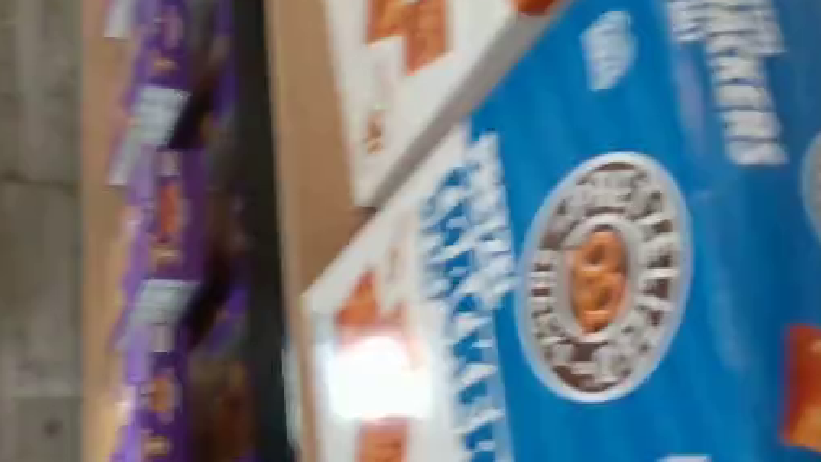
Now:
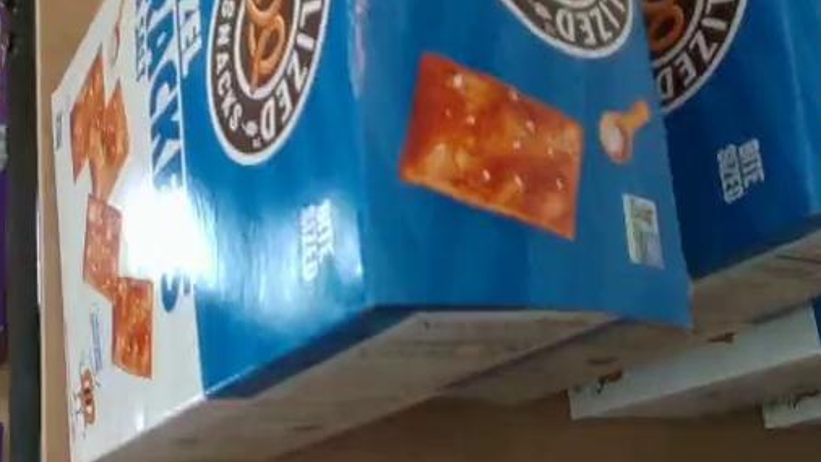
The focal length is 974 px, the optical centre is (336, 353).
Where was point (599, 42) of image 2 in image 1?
out of view
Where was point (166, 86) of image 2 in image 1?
[468, 315]
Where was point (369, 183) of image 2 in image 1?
[755, 448]
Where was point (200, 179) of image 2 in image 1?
[519, 406]
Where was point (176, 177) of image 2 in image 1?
[485, 398]
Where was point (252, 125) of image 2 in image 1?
[582, 366]
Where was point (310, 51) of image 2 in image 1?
[659, 311]
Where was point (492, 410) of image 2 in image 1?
out of view
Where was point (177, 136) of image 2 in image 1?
[485, 362]
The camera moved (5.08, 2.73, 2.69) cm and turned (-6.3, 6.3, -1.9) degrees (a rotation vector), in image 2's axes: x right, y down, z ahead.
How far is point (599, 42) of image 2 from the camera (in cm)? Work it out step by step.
Match in image 1: out of view, so can't triangulate
Depth ≈ 18.7 cm
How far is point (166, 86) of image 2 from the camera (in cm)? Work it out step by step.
Match in image 1: (468, 315)
Lens distortion: small
Without the rotation = (468, 315) rotated by (6.3, -6.3, 1.9) degrees = (364, 210)
Disparity in x = 364 − 166 = 198 px
Pixels from centre = 364 − 336 = 28 px
Depth = (focal length × move right − pixels from centre × move ahead) / disparity = (974 × 5.08 − 28 × 2.69) / 198 = (4947.92 − 75.32) / 198 = 4872.6 / 198 = 24.6 cm
